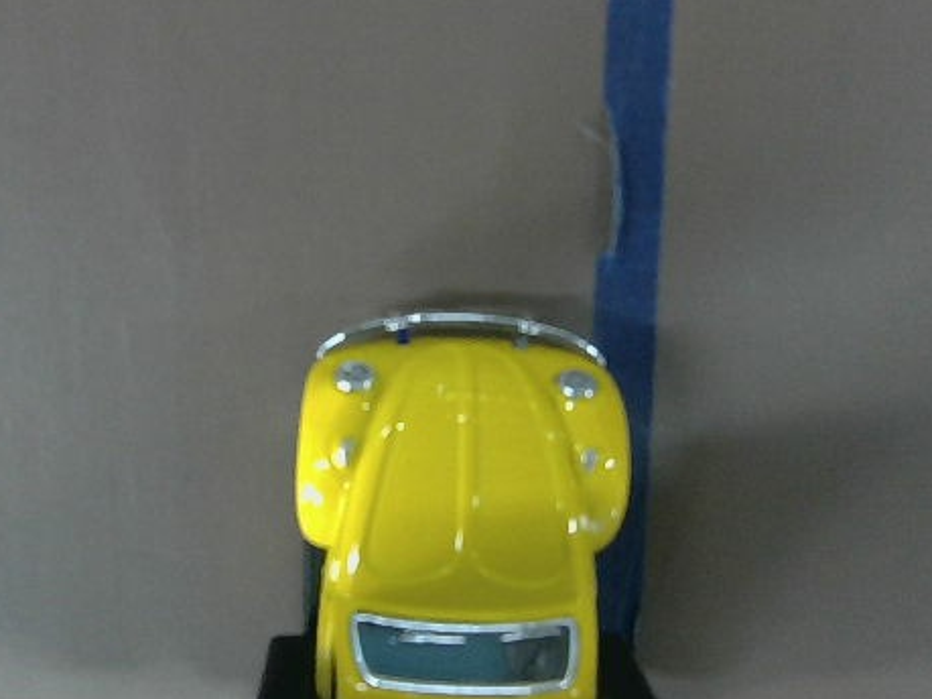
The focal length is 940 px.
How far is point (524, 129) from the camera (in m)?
0.15
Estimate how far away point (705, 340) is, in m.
0.15
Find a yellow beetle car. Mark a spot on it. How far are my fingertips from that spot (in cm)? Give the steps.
Where the fingertips would meet: at (444, 691), depth ≈ 16.0 cm
Yellow beetle car: at (468, 452), depth ≈ 13.3 cm
Ahead = object depth - fingertip depth = 13.3 - 16.0 = -2.7 cm
Right of the fingertips ≈ 0.1 cm
Down from the fingertips ≈ -4.4 cm
Distance = √(ahead² + right² + down²) = √((-2.7)² + 0.1² + (-4.4)²) = 5.2 cm
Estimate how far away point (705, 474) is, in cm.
15.5
